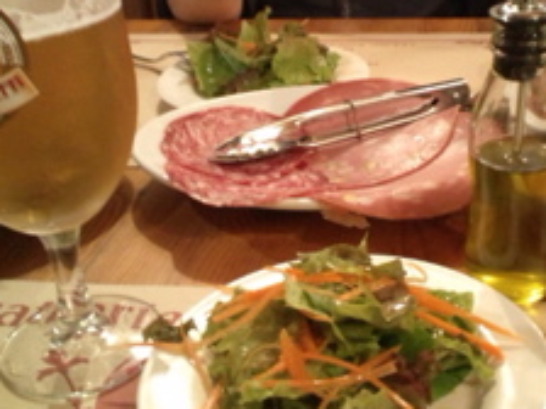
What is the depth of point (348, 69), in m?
0.662
